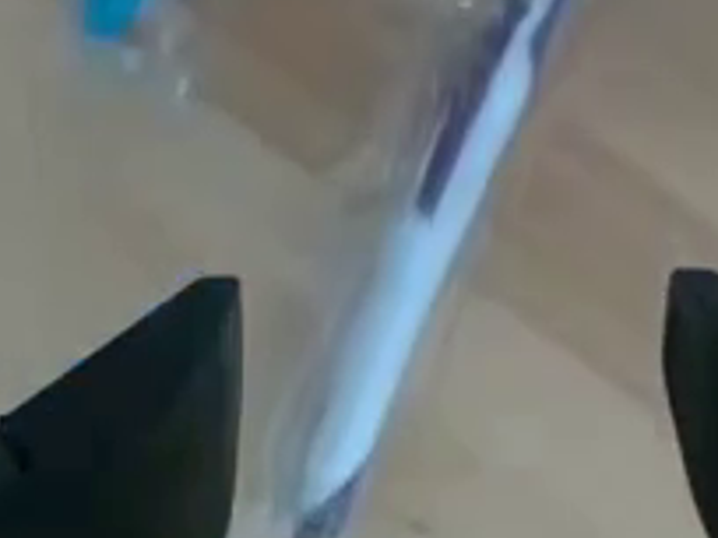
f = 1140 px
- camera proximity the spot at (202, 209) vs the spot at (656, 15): The spot at (656, 15).
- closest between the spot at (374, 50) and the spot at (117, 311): The spot at (374, 50).
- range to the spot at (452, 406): 165 millimetres.
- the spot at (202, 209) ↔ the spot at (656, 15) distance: 65 millimetres.
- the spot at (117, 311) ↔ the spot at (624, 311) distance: 71 millimetres.
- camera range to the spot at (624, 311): 154 millimetres.
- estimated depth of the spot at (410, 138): 147 millimetres.
